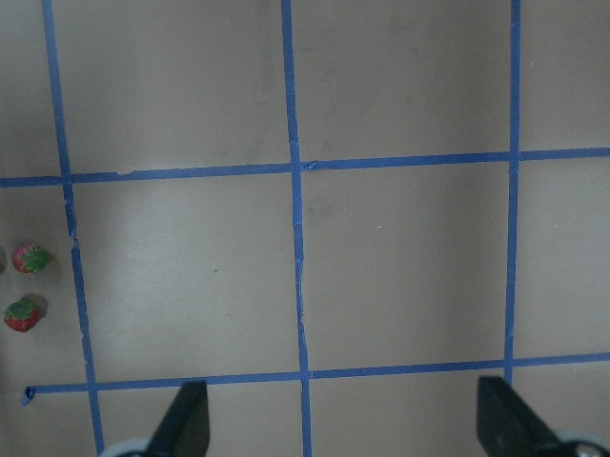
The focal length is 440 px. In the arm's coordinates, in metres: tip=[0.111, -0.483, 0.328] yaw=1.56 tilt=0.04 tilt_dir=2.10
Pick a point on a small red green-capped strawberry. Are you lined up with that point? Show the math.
Small red green-capped strawberry: pixel (22, 314)
Spot straight below the gripper: (311, 256)
Error right in the picture ≈ -0.313 m
Error up in the picture ≈ -0.051 m
Picture right, in the arm's axes = (cos(yaw), sin(yaw)) = (cos(1.56), sin(1.56)) = (0.011, 1.000)
Picture up, in the arm's axes = (-sin(yaw), cos(yaw)) = (-1.000, 0.011)
Move = error right × picture right + error up × picture up = -0.313 × (0.011, 1.000) + (-0.051) × (-1.000, 0.011) = (0.048, -0.314) m
Target = tip + move = (0.111, -0.483) + (0.048, -0.314) = (0.159, -0.797) m
Length of the move = √(0.048² + (-0.314)²) = 0.318 m
Lined up (within 0.02 m)? 0.318 ≥ 0.02, so no
